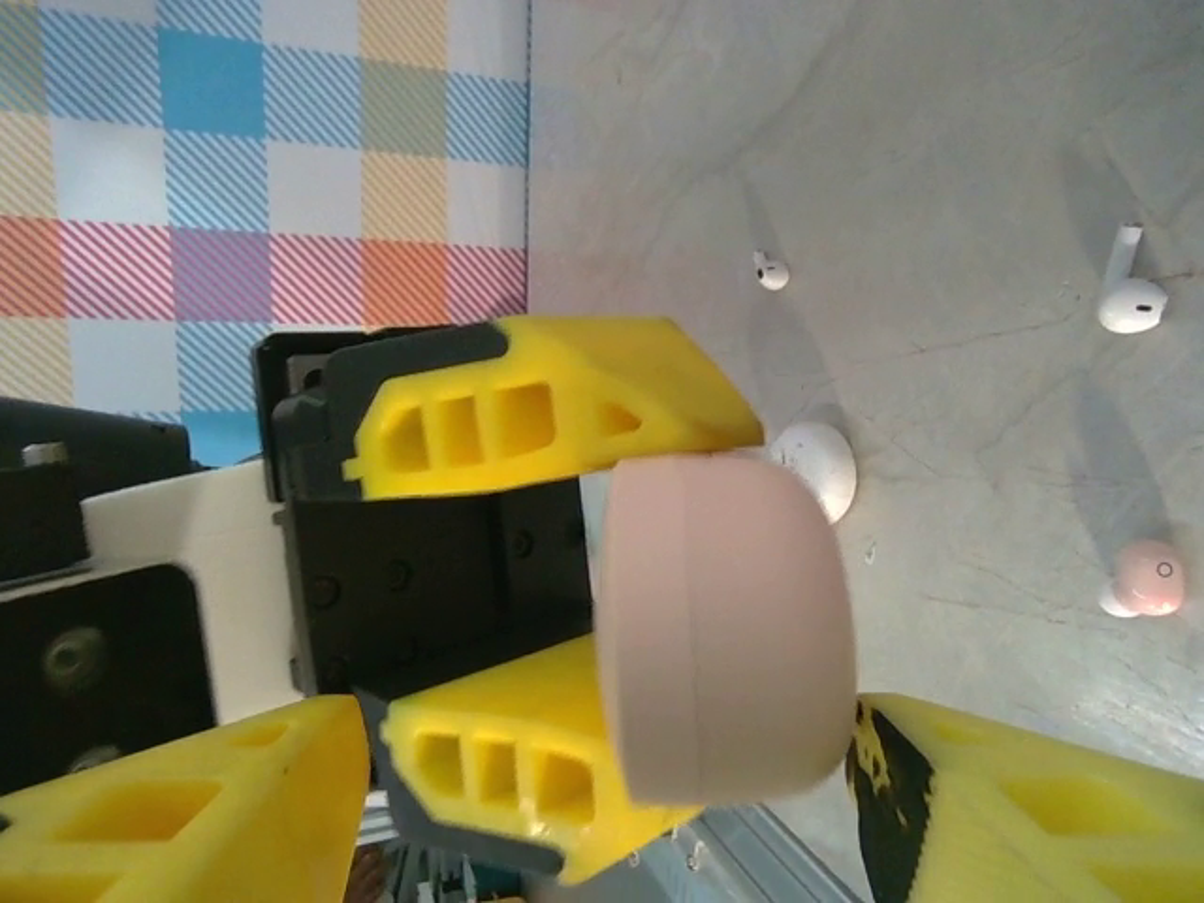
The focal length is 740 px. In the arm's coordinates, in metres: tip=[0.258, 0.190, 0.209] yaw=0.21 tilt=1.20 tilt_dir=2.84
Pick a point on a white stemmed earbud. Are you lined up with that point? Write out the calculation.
White stemmed earbud: pixel (1135, 301)
Going straight down, the gripper lands: right of the picture
Offset right in the picture ~ -0.045 m
Offset up in the picture ~ 0.079 m
Picture right, in the arm's axes = (cos(yaw), sin(yaw)) = (cos(0.21), sin(0.21)) = (0.978, 0.208)
Picture up, in the arm's axes = (-sin(yaw), cos(yaw)) = (-0.208, 0.978)
Move = offset right * picture right + offset up * picture up = -0.045 * (0.978, 0.208) + 0.079 * (-0.208, 0.978) = (-0.060, 0.068) m
New position = tip + move = (0.258, 0.190) + (-0.060, 0.068) = (0.198, 0.258) m
Distance to move = sqrt((-0.060)**2 + 0.068**2) = 0.091 m
Lined up (within 0.02 m)? 0.091 >= 0.02, so no
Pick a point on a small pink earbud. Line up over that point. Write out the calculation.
Small pink earbud: pixel (1148, 587)
Going straight down, the gripper lands: right of the picture
Offset right in the picture ~ -0.049 m
Offset up in the picture ~ -0.004 m
Picture right, in the arm's axes = (cos(yaw), sin(yaw)) = (cos(0.21), sin(0.21)) = (0.978, 0.208)
Picture up, in the arm's axes = (-sin(yaw), cos(yaw)) = (-0.208, 0.978)
Move = offset right * picture right + offset up * picture up = -0.049 * (0.978, 0.208) + (-0.004) * (-0.208, 0.978) = (-0.047, -0.014) m
New position = tip + move = (0.258, 0.190) + (-0.047, -0.014) = (0.211, 0.176) m
Distance to move = sqrt((-0.047)**2 + (-0.014)**2) = 0.049 m
Already lined up (within 0.02 m)? 0.049 >= 0.02, so no
